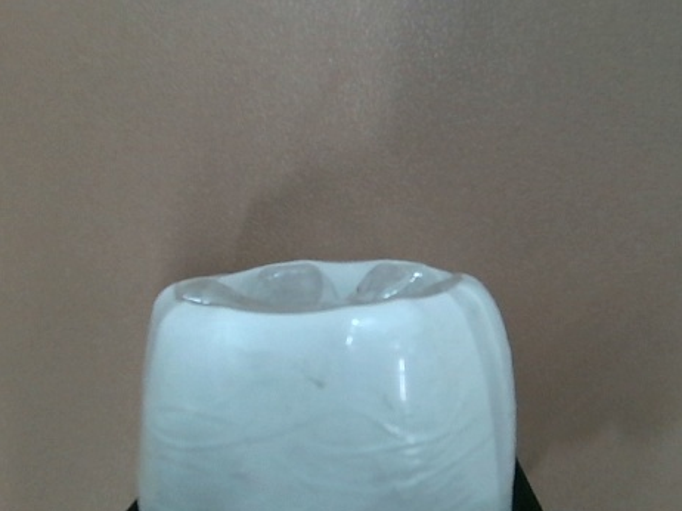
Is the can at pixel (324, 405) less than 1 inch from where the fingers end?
no
